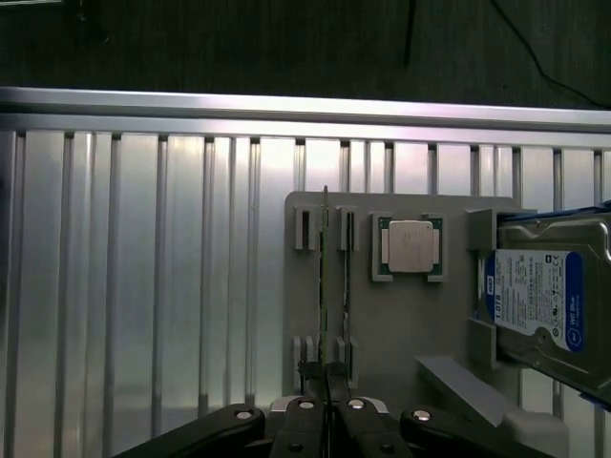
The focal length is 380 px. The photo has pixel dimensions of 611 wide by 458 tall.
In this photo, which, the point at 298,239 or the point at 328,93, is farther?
the point at 328,93

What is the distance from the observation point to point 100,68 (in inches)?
44.79

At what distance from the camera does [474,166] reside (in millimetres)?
346

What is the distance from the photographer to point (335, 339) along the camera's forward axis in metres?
0.32

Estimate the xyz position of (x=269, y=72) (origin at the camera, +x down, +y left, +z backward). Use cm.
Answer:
(-50.2, 10.9, -117.2)

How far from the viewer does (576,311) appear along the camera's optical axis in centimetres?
21.5

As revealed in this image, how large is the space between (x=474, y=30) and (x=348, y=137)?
1.20 m

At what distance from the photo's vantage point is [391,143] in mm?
340

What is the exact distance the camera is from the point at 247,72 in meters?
1.17

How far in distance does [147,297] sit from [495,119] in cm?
34.9

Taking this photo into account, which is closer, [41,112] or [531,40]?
[41,112]

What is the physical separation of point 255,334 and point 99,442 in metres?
0.16

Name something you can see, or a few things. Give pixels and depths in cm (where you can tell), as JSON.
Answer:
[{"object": "blue-labelled hard drive", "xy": [544, 297], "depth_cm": 24.0}, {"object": "grey holder", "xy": [401, 325], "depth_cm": 32.2}, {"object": "ram", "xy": [325, 277]}, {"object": "square silver processor chip", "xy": [410, 246], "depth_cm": 31.2}]

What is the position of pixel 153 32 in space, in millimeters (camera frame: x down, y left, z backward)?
(-623, 470, -1156)

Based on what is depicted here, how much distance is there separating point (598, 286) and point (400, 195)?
0.16 metres

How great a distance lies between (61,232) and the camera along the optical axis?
0.32 m

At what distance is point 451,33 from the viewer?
1.23 meters

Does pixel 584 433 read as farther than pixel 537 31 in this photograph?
No
